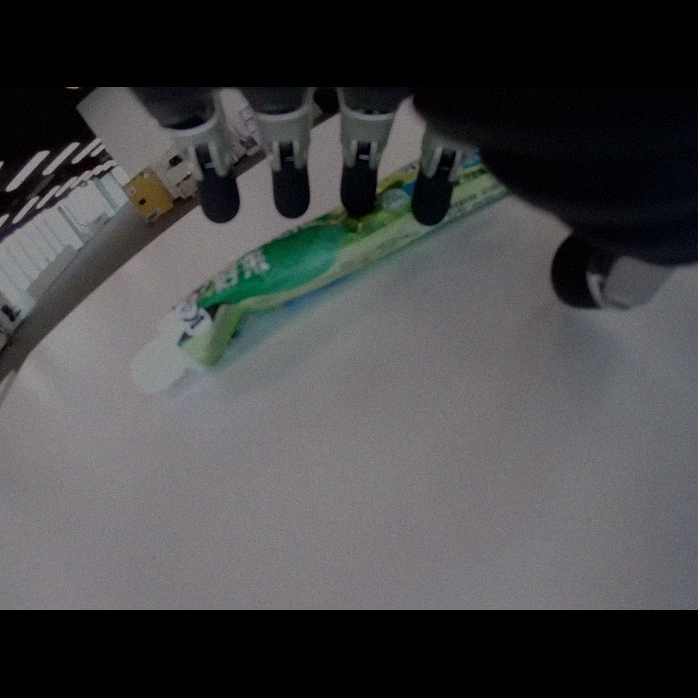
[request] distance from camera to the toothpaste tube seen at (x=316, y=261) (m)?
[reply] About 0.142 m
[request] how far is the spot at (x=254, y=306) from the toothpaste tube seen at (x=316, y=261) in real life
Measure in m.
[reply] About 0.025 m
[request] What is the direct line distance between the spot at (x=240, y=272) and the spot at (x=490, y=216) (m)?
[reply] About 0.086 m
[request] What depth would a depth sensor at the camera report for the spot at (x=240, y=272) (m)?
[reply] About 0.140 m
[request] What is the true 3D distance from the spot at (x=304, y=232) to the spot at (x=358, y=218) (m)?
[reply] About 0.018 m
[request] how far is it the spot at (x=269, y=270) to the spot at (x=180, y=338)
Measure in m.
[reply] About 0.036 m
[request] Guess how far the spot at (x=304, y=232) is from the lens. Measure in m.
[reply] About 0.143 m
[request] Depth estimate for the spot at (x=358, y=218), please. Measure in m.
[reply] About 0.141 m
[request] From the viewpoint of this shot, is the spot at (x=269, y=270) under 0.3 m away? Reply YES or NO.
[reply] YES
